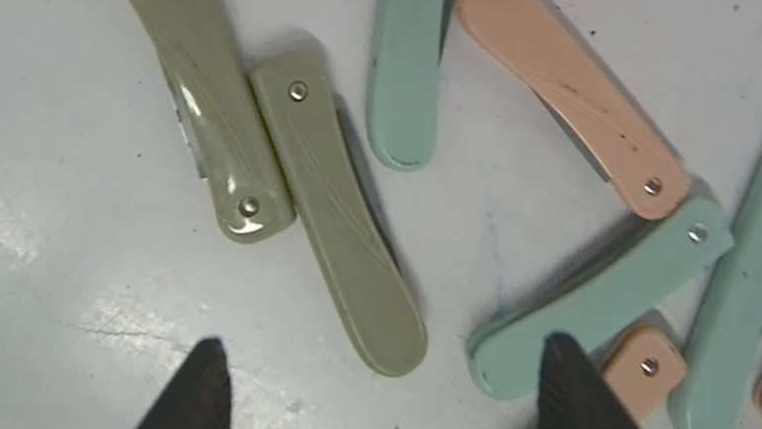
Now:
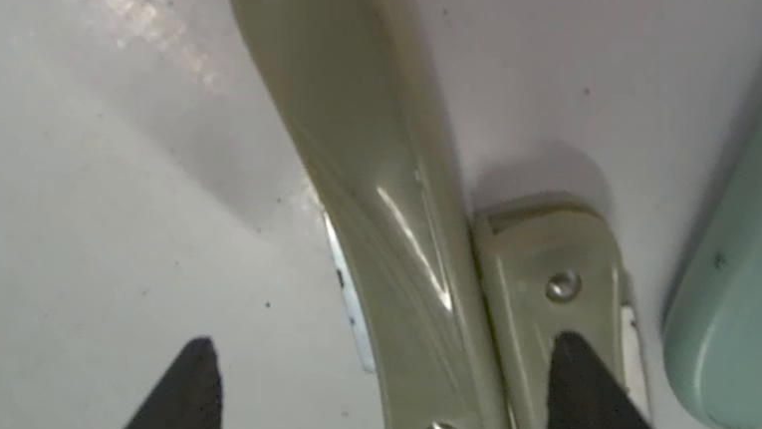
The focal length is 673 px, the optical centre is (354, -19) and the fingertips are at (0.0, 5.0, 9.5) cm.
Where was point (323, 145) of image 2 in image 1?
[159, 21]
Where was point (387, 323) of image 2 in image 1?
[205, 131]
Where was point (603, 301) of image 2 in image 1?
[322, 98]
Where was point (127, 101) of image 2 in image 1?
[49, 32]
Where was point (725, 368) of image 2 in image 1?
[391, 121]
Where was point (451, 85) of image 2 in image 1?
out of view
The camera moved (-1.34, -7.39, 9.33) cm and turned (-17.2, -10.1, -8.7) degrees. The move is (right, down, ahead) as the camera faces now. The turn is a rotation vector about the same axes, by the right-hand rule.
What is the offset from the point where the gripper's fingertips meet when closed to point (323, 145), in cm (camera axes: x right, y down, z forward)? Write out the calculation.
Same point in image 1: (159, 21)
Lens distortion: small
With the camera's turn undone = (159, 21) rotated by (17.2, 10.1, 8.7) degrees = (290, -203)
Disparity in y = -203 - 145 = -348 px
Pixels from centre = -203 - (-19) = -184 px
Depth = (focal length * move down - pixels from centre * move ahead) / disparity = (673 * (-7.39) - (-184) * 9.33) / (-348) = (-4973.47 - (-1716.72)) / (-348) = -3256.75 / (-348) = 9.4 cm
Right of the camera: about -0.4 cm
Down from the camera: about 2.1 cm
From the fingertips = (right, down, depth) - fingertips = (-0.4, 2.1, 9.4) - (0.0, 5.0, 9.5) = (-0.4, -2.9, -0.1) cm
Is that point where the fingertips would close? no
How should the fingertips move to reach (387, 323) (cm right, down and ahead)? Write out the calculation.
Same point in image 1: (205, 131)
Lens distortion: small
With the camera's turn undone = (205, 131) rotated by (17.2, 10.1, 8.7) degrees = (323, -89)
Disparity in y = -89 - 323 = -412 px
Pixels from centre = -89 - (-19) = -70 px
Depth = (focal length * move down - pixels from centre * move ahead) / disparity = (673 * (-7.39) - (-70) * 9.33) / (-412) = (-4973.47 - (-653.1)) / (-412) = -4320.37 / (-412) = 10.5 cm
Right of the camera: about 0.5 cm
Down from the camera: about 5.0 cm
From the fingertips = (right, down, depth) - fingertips = (0.5, 5.0, 10.5) - (0.0, 5.0, 9.5) = (0.5, 0.0, 1.0) cm
Is that point where the fingertips would close? maybe
